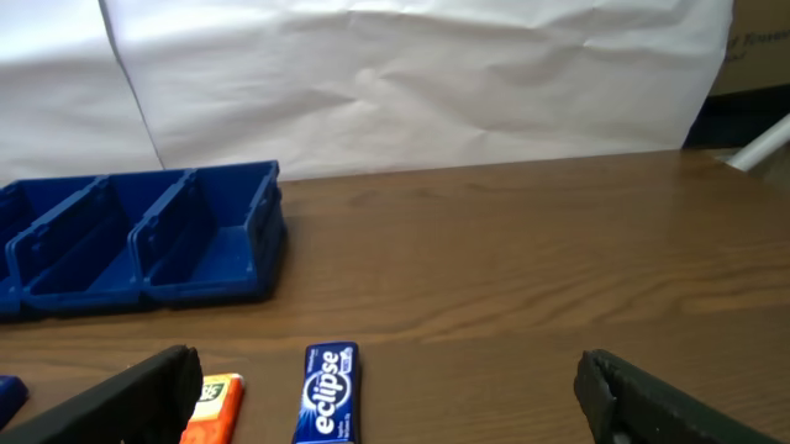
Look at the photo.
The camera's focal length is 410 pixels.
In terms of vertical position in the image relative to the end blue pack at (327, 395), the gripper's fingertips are further up.
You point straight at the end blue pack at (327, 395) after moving 4.3 centimetres left and 13.8 centimetres down.
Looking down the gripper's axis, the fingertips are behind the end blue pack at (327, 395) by 9.7 centimetres.
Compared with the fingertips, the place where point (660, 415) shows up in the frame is lower.
